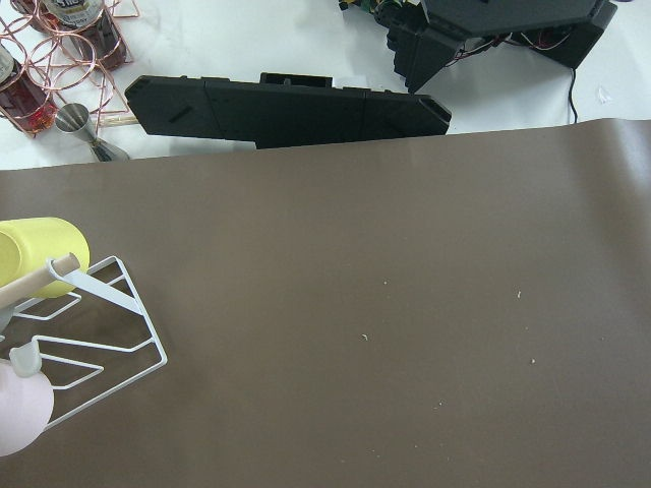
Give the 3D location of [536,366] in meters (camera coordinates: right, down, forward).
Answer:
(0.221, 0.126, 0.497)

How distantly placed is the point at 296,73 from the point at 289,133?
0.160m

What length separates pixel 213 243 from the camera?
0.534m

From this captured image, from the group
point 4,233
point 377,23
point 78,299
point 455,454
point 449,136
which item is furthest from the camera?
point 377,23

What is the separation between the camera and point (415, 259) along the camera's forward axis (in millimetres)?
530

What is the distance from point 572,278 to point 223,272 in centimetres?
38.7

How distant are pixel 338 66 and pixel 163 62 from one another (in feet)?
0.889

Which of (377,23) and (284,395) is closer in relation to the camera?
(284,395)

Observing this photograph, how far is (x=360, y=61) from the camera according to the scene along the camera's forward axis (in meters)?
0.733

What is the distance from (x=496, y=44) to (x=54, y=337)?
73.7 cm

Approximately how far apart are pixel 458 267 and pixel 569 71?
429 millimetres

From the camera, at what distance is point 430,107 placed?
0.550 meters

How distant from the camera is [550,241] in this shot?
1.764ft

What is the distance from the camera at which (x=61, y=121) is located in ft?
1.872

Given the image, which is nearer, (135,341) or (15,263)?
(15,263)

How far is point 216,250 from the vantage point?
0.531m

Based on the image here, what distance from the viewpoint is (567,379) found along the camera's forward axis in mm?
493

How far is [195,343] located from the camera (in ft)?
1.643

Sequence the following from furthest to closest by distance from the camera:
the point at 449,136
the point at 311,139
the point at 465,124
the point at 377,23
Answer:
the point at 377,23, the point at 465,124, the point at 311,139, the point at 449,136

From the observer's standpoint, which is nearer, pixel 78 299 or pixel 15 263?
pixel 15 263

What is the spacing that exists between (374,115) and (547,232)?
24.2cm

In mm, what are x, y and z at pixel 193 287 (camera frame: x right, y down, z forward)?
(-145, 44, 519)

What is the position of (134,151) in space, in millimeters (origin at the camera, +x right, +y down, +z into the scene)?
(-276, -137, 682)
